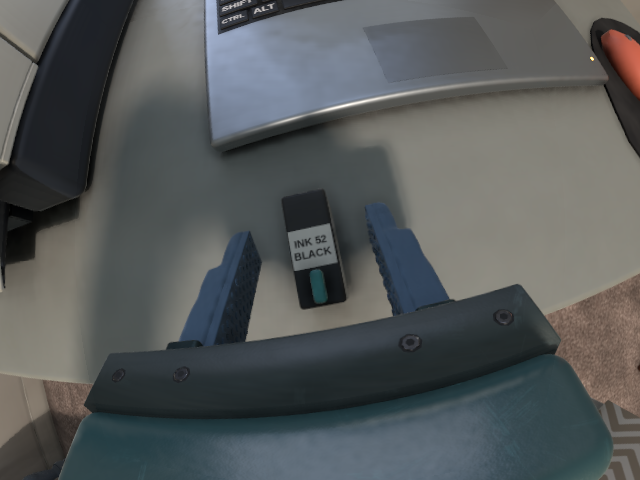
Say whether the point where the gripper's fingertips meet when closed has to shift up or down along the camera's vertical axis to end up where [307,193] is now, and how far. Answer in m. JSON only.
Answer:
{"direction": "up", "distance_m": 0.022}

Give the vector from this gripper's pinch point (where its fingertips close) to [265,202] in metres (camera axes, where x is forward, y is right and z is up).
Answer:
(0.053, -0.032, 0.023)

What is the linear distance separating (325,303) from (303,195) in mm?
56

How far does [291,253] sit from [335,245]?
0.074 ft

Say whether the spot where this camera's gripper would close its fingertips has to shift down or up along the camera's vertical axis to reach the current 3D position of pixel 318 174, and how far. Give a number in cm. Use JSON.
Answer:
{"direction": "up", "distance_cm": 4.1}

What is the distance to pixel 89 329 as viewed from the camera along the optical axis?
209 millimetres

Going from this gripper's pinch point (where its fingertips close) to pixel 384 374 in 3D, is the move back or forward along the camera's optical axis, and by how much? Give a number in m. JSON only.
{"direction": "back", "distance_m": 0.100}

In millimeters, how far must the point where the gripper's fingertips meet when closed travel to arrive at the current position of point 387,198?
69

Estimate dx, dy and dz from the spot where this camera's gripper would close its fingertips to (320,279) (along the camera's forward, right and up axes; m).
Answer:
(-0.007, 0.005, -0.021)

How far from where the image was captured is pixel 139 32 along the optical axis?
0.26 m

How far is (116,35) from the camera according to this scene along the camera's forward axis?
0.24 m

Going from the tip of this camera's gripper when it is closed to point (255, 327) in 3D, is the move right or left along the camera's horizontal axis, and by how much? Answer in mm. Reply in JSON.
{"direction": "left", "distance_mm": 37}

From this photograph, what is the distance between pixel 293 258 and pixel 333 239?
0.88 inches

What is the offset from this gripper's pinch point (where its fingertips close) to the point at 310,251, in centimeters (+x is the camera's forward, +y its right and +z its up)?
(0.3, 0.0, -0.8)

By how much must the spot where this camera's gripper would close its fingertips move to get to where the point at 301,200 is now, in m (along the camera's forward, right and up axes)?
(0.008, -0.005, 0.018)

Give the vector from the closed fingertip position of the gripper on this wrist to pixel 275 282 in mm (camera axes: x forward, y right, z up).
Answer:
(44, -24, -30)

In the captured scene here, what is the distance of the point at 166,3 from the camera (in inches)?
10.43

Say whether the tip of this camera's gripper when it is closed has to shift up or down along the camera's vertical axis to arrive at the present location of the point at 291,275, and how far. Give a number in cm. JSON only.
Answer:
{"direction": "down", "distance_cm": 2.5}

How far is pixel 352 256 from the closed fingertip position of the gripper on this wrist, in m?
0.05

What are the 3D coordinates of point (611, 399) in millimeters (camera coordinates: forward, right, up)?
(732, 1157, -633)
